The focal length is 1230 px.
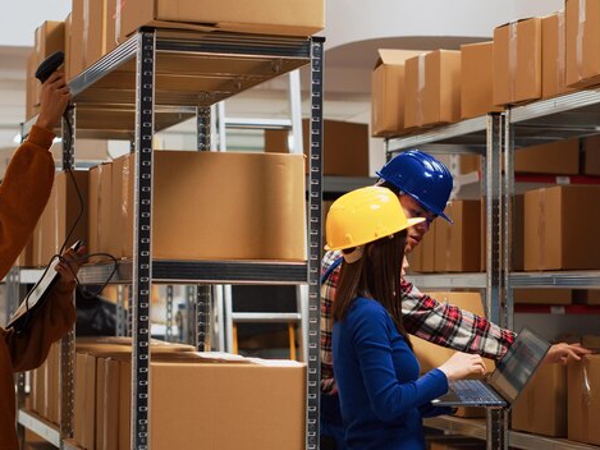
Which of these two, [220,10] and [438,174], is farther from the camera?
[438,174]

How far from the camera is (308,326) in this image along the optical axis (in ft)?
10.2

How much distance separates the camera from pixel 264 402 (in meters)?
3.11

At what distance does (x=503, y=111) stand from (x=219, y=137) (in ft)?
8.62

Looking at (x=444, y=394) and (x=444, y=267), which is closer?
(x=444, y=394)

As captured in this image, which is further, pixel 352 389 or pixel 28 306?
pixel 28 306

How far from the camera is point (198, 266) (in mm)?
3100

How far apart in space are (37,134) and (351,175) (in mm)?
3897

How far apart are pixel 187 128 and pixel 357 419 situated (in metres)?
11.6

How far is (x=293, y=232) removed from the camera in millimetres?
3244

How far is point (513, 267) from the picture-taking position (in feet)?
15.5

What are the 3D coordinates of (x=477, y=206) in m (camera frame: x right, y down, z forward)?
(0.75, -0.08, 5.16)

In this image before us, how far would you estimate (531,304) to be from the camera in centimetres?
623

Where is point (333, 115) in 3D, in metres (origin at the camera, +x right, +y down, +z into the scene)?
(0.38, -1.24, 13.92)

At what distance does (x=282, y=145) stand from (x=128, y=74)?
12.5 ft

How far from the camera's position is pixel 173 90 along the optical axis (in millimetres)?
4095

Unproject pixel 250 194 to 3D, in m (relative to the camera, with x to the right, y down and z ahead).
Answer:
(-0.13, -0.08, 3.22)

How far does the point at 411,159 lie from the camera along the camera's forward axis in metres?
3.89

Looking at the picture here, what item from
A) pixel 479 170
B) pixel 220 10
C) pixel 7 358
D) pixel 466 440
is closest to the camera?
pixel 220 10

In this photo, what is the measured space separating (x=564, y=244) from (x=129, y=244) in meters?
1.73

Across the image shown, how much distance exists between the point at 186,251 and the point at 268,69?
0.64m

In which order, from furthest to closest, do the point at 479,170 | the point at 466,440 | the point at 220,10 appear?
the point at 479,170
the point at 466,440
the point at 220,10

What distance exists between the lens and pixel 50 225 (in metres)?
4.42
